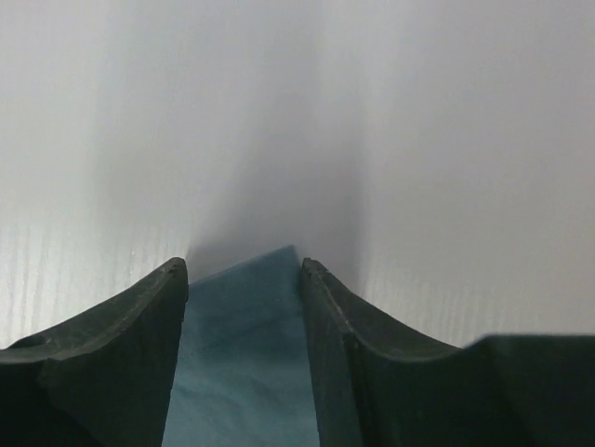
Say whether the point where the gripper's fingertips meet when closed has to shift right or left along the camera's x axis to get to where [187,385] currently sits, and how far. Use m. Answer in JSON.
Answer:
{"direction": "left", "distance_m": 0.021}

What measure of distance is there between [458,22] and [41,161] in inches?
6.37

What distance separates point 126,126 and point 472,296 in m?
0.14

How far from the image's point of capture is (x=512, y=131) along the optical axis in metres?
0.15

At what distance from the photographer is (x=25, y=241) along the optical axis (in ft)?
0.47

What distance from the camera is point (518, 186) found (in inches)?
5.90

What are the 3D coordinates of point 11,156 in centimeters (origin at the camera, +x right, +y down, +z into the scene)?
(-11.0, -2.6, 14.2)

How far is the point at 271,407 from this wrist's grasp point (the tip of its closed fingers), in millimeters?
53

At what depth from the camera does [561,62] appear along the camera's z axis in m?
0.15

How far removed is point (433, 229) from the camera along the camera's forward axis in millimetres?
150

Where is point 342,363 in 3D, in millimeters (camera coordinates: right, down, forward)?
(8, 26, 75)

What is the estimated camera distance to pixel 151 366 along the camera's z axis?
0.323 ft

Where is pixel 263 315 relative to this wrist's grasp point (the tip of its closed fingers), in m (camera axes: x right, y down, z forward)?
(0.008, 0.017, 0.001)

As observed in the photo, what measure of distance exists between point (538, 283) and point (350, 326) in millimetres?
101

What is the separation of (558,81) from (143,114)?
0.488 ft

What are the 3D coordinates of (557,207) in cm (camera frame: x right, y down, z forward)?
(9.2, -0.6, 15.1)

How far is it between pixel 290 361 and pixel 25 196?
0.12 metres

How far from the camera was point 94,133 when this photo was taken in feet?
0.47

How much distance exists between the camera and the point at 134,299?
0.10 meters

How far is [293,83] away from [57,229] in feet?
0.34

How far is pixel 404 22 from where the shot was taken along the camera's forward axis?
0.14m

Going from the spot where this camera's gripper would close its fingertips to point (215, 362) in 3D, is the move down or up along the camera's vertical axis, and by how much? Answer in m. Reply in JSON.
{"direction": "down", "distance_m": 0.035}
